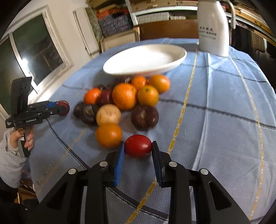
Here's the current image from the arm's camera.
**The pale yellow-brown fruit at <108, 114> or the smaller red fruit at <138, 146>: which one is farther away from the camera?
A. the pale yellow-brown fruit B. the smaller red fruit**
A

**What's the depth of the dark purple round fruit at <144, 116> in this frame?
A. 15.1 cm B. 3.2 cm C. 7.0 cm D. 1.5 cm**
A

**Report the depth value at the biggest orange at <124, 96>.
A. 16.7 cm B. 31.3 cm**
A

**what is distance of the point at <165, 87> to the camera
A. 31.4 cm B. 18.4 cm**
B

**Say the depth of the point at <131, 33>.
A. 46.6 cm B. 100.1 cm C. 215.0 cm D. 21.7 cm**
B

